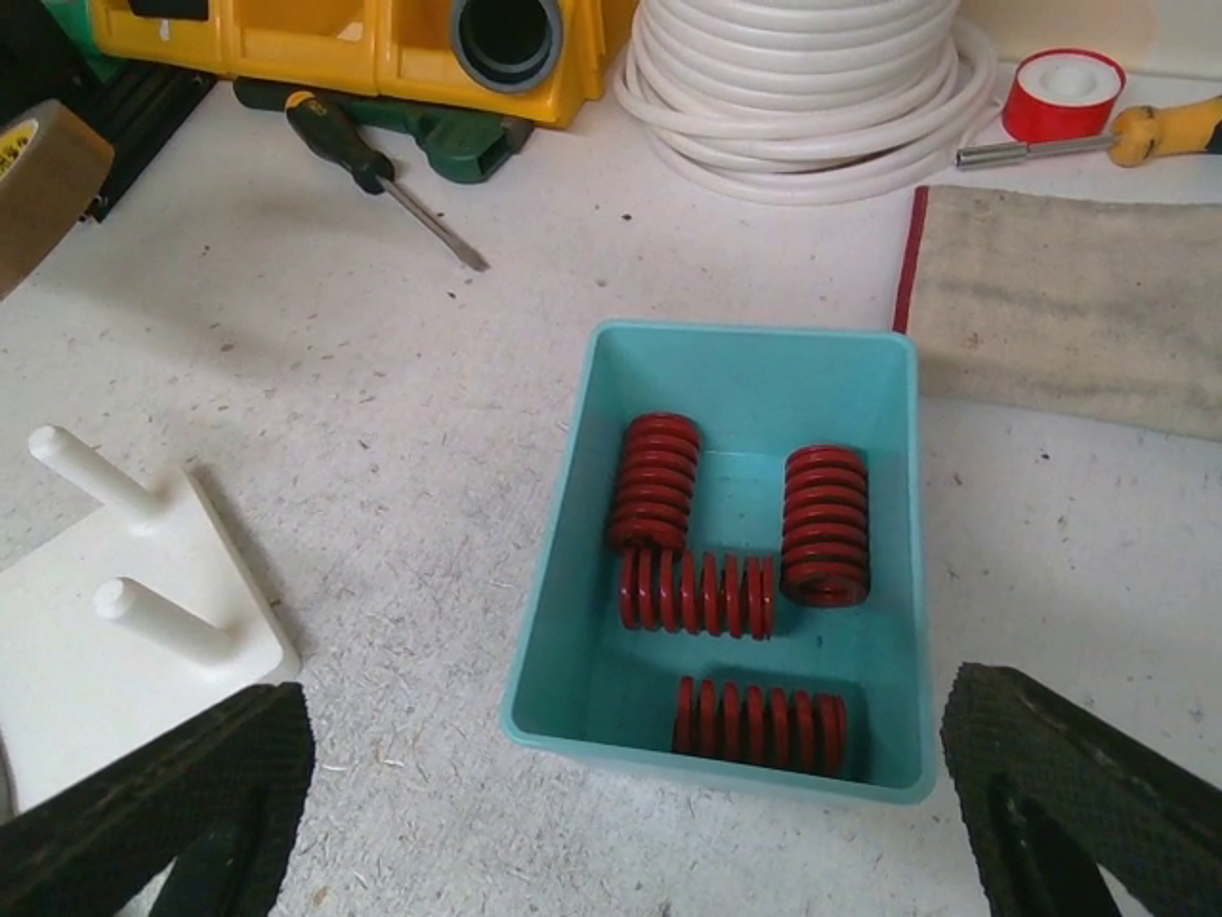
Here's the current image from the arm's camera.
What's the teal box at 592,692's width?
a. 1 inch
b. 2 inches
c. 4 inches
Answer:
c. 4 inches
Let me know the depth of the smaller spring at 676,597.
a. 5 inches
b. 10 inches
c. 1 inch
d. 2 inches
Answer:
b. 10 inches
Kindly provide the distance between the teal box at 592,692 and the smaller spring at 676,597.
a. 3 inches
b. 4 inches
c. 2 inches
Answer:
c. 2 inches
